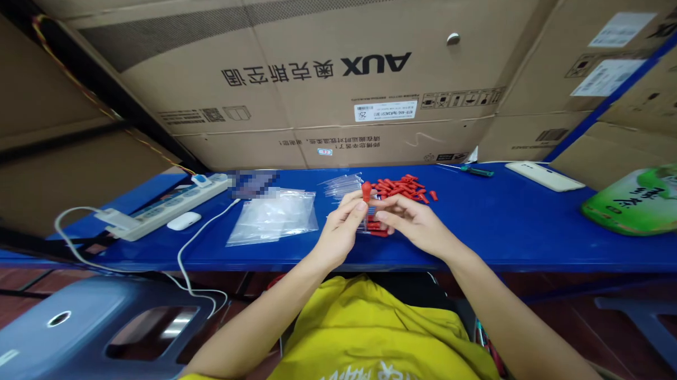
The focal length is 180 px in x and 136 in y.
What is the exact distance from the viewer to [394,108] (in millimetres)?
426

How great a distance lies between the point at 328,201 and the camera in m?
0.450

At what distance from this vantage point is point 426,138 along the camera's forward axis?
0.490 metres

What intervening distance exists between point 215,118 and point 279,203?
33.9cm

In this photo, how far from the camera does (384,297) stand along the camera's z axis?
370 mm

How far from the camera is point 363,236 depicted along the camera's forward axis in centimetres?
44.6

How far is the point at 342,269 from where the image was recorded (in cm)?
43.1

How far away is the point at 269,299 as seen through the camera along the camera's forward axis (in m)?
0.245

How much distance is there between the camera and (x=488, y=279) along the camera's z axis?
20.5 cm

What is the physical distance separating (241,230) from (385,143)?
46.6 cm

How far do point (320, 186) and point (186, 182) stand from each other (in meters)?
0.491

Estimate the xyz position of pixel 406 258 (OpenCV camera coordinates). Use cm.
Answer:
(16.6, 22.3, 41.5)

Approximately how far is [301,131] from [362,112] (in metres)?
0.176

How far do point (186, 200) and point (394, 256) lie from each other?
0.558m

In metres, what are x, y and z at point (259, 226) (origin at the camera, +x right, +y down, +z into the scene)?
(-0.169, 0.105, 0.391)

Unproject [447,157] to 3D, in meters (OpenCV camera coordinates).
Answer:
(0.343, -0.135, 0.545)

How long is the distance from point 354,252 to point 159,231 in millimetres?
485

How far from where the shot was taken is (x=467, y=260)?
21.7cm
